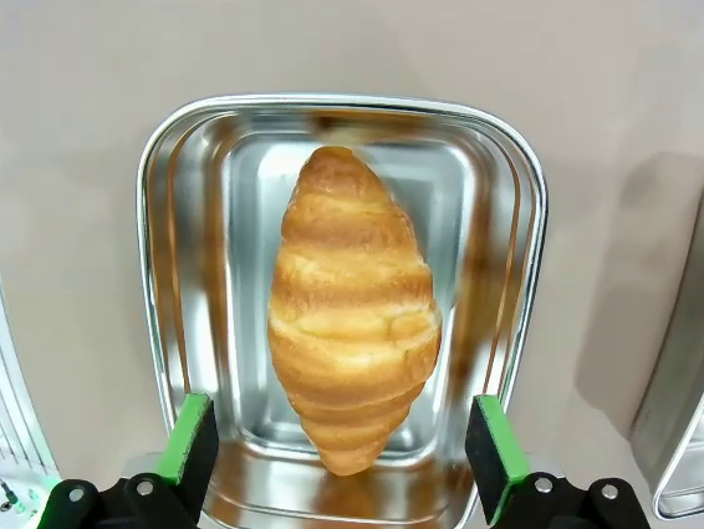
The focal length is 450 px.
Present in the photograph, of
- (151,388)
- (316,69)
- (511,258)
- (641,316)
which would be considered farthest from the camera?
(151,388)

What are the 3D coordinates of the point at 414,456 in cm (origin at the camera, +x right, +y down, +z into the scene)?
(3.3, 9.9, 21.6)

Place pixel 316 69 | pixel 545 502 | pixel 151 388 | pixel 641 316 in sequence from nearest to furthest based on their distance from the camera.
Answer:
pixel 545 502 < pixel 316 69 < pixel 641 316 < pixel 151 388

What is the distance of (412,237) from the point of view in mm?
163

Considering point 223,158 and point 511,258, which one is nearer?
point 511,258

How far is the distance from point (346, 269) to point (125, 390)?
162 millimetres

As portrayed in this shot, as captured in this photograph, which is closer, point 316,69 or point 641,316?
point 316,69

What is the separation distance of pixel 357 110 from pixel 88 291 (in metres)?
0.172

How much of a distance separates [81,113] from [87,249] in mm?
68

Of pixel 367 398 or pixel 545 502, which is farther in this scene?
pixel 367 398

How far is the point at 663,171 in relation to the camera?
17.0 centimetres

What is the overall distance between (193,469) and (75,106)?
0.176m

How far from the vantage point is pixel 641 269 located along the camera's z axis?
0.608 ft

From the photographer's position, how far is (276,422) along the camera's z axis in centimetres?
22.0

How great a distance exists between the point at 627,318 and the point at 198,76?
22.9 cm

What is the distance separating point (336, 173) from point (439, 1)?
85mm

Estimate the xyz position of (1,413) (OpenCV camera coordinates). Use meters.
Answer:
(-0.451, 0.189, 0.429)

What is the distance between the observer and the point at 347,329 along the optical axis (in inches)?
5.97

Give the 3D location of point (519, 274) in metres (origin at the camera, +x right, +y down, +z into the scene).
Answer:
(0.054, 0.003, 0.138)

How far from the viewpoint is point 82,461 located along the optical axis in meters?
0.249

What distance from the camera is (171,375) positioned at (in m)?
0.157

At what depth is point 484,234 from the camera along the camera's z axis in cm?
17.1

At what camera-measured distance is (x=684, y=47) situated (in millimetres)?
151
